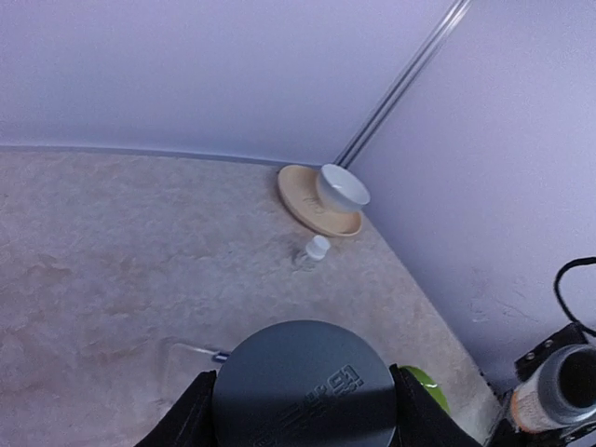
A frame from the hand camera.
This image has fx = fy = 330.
spatial distance the white bowl at (342, 186) to the tan dish at (307, 208): 93 mm
sensor-to-tan dish at (307, 208) distance: 653 mm
camera-nearest of the white bowl at (342, 186) and the white cap at (313, 251): the white cap
the round grey cap at (303, 386) vs the spot at (182, 219) nearer: the round grey cap at (303, 386)
excess range of the spot at (313, 254) relative to the spot at (360, 385): 418 mm
the spot at (152, 126) distance to camera: 516 mm
true distance the round grey cap at (303, 386) to the white cap at (313, 251): 418 mm
3D distance between the spot at (576, 193) and the spot at (313, 254): 549 mm
